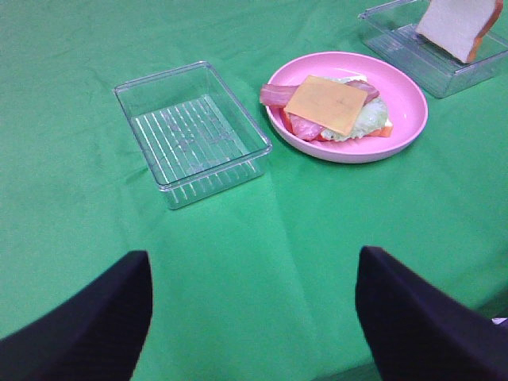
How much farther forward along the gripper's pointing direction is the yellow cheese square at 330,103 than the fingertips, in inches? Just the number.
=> 15.3
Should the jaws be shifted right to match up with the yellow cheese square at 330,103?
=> yep
